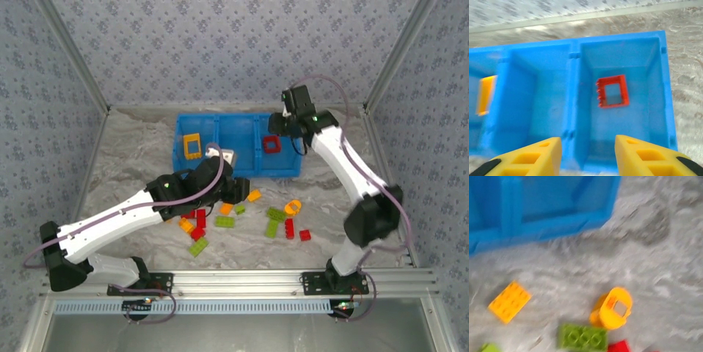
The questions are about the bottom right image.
> Straight-line distance, the bench at (686, 283) to pixel (629, 230)? I need it in m.
0.137
> Tell me which of pixel (585, 239) and pixel (514, 203) sits nearer to the lens.
pixel (514, 203)
> How far do you reckon pixel (585, 239) is from pixel (510, 304)? I need it in m.
0.170
> How far from the camera would you say the bench at (686, 283) is? I need it in m.
0.495
